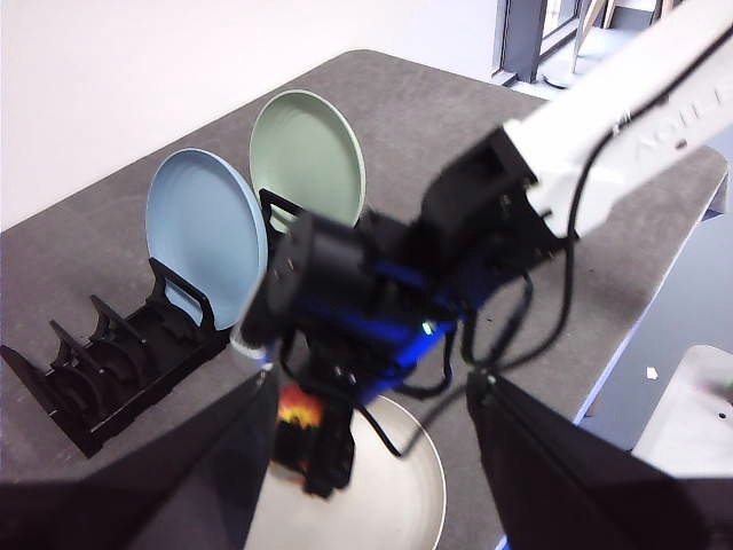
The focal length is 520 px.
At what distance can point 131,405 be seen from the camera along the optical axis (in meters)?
0.531

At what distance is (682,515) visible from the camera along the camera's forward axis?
0.056 m

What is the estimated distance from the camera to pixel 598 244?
685mm

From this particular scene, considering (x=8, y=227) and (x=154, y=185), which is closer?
(x=154, y=185)

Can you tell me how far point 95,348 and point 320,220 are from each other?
417 millimetres

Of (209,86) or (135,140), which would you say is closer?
(135,140)

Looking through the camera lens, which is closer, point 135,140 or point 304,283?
point 304,283

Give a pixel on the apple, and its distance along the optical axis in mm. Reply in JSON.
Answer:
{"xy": [300, 406], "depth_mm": 348}

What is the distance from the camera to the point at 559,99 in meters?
0.289

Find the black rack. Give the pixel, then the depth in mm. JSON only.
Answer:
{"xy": [116, 379], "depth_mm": 550}

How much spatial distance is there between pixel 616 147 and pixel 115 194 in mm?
774

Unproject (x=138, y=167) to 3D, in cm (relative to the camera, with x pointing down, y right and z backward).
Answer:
(-18.3, -40.1, -88.6)

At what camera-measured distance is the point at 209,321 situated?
573mm

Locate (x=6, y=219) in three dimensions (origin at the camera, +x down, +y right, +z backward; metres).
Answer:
(-0.085, -0.552, -0.782)

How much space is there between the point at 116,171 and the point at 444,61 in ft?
3.234

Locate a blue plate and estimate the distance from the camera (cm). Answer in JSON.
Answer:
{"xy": [207, 235], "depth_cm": 60.1}

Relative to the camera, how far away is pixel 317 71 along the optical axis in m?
1.100

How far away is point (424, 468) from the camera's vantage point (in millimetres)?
456

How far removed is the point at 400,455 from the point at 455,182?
28.2cm

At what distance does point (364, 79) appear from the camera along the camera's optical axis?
3.483ft
